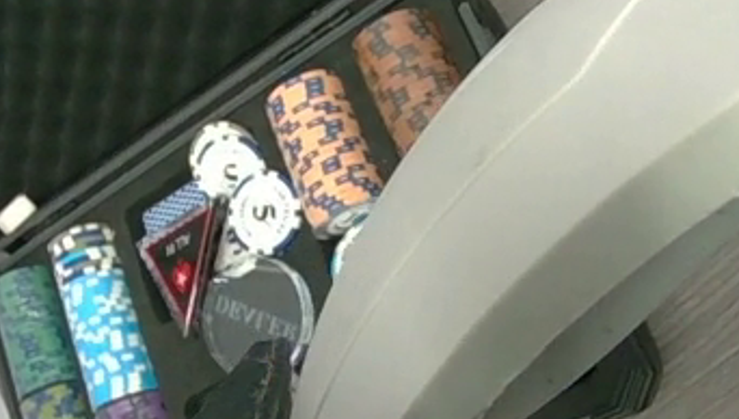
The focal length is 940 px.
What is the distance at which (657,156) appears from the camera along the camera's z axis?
0.235 ft

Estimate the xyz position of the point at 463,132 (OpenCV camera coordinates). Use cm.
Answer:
(0.9, -0.7, 9.2)

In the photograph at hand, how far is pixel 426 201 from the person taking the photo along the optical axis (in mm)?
90

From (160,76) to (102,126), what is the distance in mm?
47

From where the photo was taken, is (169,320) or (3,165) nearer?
(169,320)

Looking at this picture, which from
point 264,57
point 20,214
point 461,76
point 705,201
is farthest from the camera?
point 20,214

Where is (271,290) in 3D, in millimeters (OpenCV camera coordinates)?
(-46, 38, 429)

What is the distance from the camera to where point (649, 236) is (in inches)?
2.89

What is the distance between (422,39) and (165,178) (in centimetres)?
15.7

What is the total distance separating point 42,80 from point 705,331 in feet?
1.153

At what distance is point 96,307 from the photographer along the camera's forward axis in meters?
0.471

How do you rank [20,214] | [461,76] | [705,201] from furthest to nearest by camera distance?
[20,214] > [461,76] > [705,201]

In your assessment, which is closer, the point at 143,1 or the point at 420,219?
the point at 420,219

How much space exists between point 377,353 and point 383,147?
1.091 feet

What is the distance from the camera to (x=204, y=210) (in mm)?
450

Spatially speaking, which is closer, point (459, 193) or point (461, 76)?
point (459, 193)

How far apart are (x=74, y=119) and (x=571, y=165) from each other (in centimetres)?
46.0

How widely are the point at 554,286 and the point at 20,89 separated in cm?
47.5

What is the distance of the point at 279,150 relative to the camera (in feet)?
1.470

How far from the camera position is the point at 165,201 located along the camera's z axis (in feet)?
1.577

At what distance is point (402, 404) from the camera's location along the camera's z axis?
3.17 inches

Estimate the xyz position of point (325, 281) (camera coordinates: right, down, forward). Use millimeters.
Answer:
(-20, 33, 420)

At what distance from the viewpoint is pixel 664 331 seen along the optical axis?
40.0 centimetres
